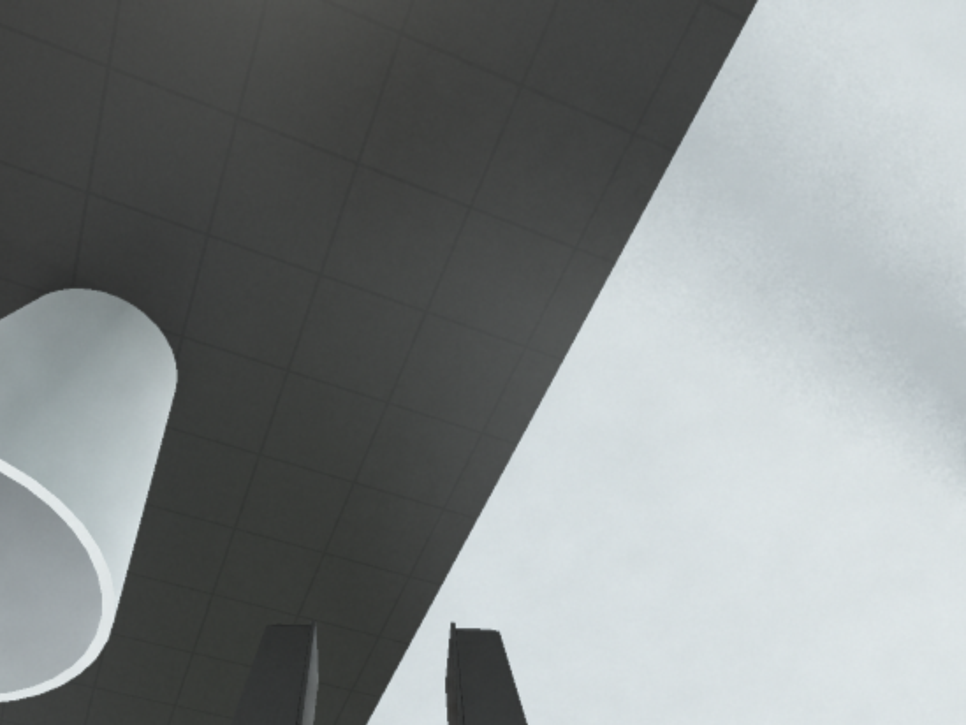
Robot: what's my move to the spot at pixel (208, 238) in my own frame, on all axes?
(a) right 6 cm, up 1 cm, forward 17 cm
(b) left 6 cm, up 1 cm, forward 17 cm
(b) left 6 cm, up 1 cm, forward 17 cm
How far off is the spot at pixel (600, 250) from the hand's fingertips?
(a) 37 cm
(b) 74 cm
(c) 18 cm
(c) 18 cm
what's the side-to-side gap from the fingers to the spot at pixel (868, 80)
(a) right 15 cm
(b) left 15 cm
(a) right 15 cm
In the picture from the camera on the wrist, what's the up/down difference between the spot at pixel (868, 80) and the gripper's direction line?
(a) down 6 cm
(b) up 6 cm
(b) up 6 cm
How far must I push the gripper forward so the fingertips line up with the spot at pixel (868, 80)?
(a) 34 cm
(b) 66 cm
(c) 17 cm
(c) 17 cm
